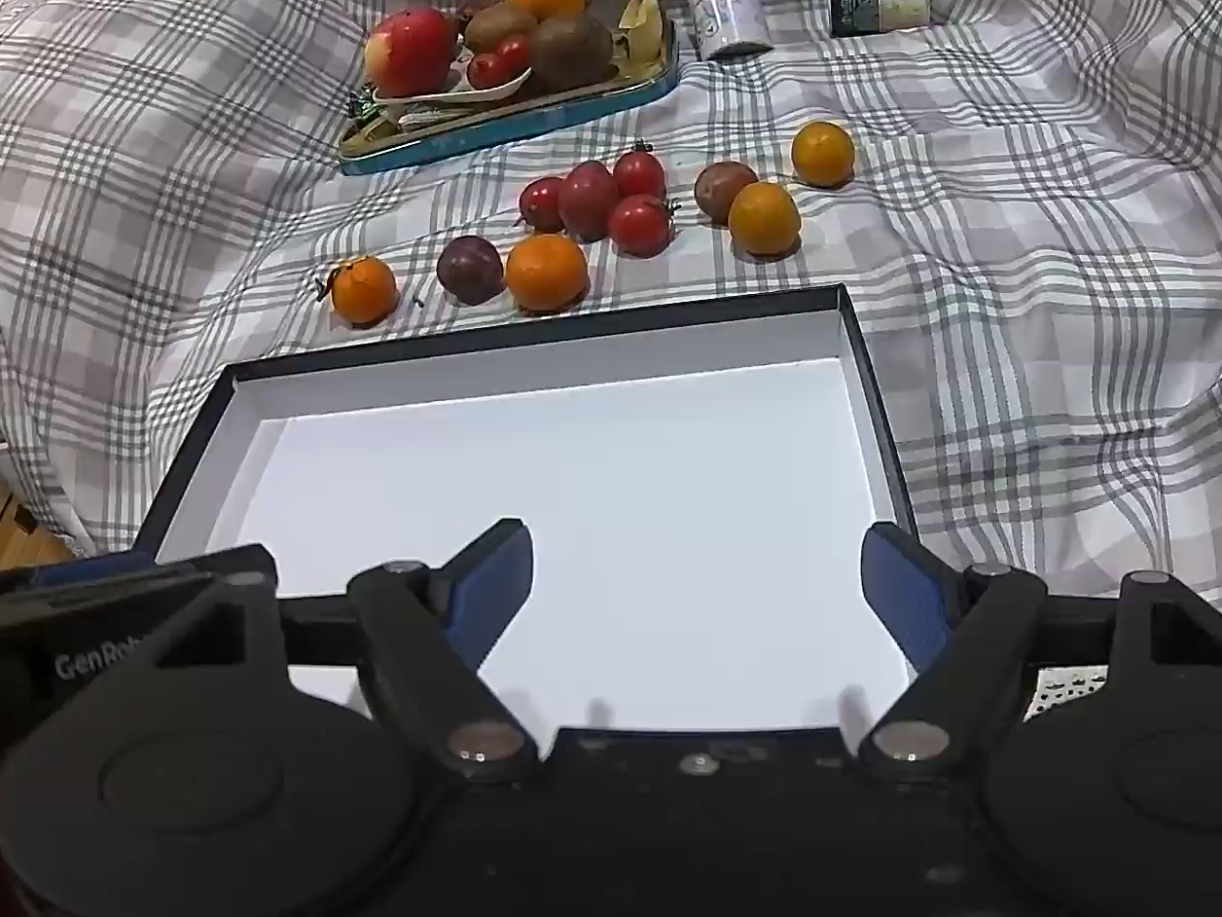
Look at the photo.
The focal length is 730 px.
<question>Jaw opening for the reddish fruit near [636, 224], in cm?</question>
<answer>3.6 cm</answer>
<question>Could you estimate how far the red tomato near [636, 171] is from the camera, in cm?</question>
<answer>43.9 cm</answer>
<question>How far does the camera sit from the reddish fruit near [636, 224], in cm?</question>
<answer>40.6 cm</answer>
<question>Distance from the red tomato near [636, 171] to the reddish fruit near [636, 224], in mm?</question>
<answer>52 mm</answer>
